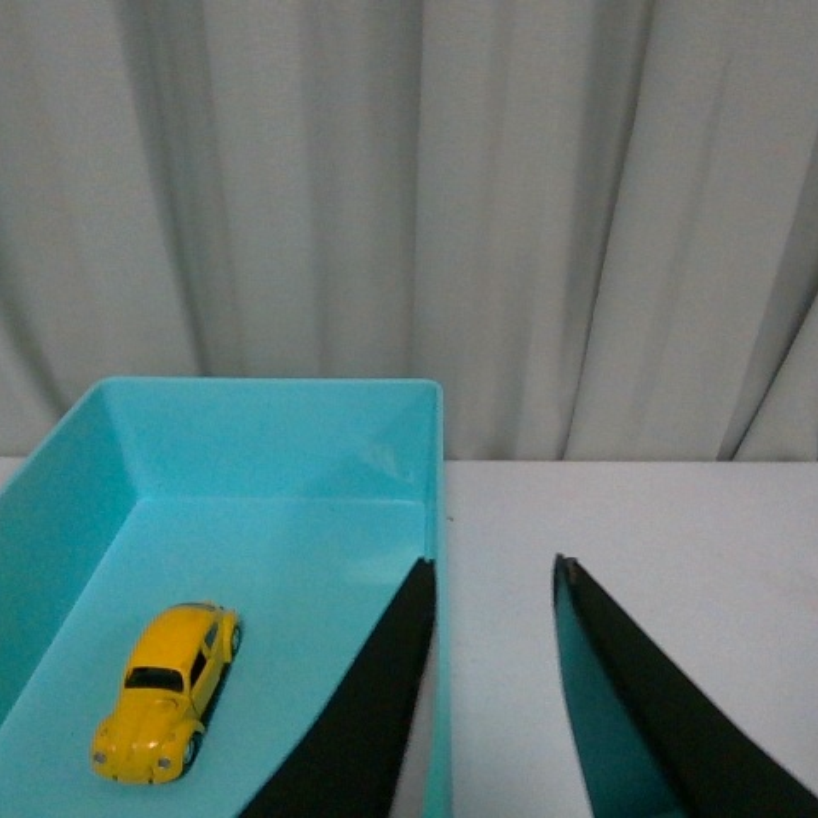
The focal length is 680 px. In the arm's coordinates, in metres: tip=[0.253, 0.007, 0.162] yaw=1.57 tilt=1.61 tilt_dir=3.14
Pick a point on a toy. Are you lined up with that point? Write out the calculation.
Toy: pixel (147, 742)
Where the gripper would land if lowered vertically: below the image
Offset right in the image ≈ -0.130 m
Offset up in the image ≈ 0.126 m
Image right, in the arm's axes = (cos(yaw), sin(yaw)) = (cos(1.57), sin(1.57)) = (0.001, 1.000)
Image up, in the arm's axes = (-sin(yaw), cos(yaw)) = (-1.000, 0.001)
Move = offset right · image right + offset up · image up = -0.130 · (0.001, 1.000) + 0.126 · (-1.000, 0.001) = (-0.126, -0.130) m
Target = tip + move = (0.253, 0.007) + (-0.126, -0.130) = (0.127, -0.123) m
Length of the move = √((-0.126)² + (-0.130)²) = 0.181 m
Lined up (within 0.02 m)? 0.181 ≥ 0.02, so no
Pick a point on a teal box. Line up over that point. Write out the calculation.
Teal box: pixel (280, 501)
Where the gripper would land if lowered vertically: below the image
Offset right in the image ≈ -0.109 m
Offset up in the image ≈ 0.345 m
Image right, in the arm's axes = (cos(yaw), sin(yaw)) = (cos(1.57), sin(1.57)) = (0.001, 1.000)
Image up, in the arm's axes = (-sin(yaw), cos(yaw)) = (-1.000, 0.001)
Move = offset right · image right + offset up · image up = -0.109 · (0.001, 1.000) + 0.345 · (-1.000, 0.001) = (-0.345, -0.109) m
Target = tip + move = (0.253, 0.007) + (-0.345, -0.109) = (-0.092, -0.102) m
Length of the move = √((-0.345)² + (-0.109)²) = 0.362 m
Lined up before moving (within 0.02 m)? 0.362 ≥ 0.02, so no
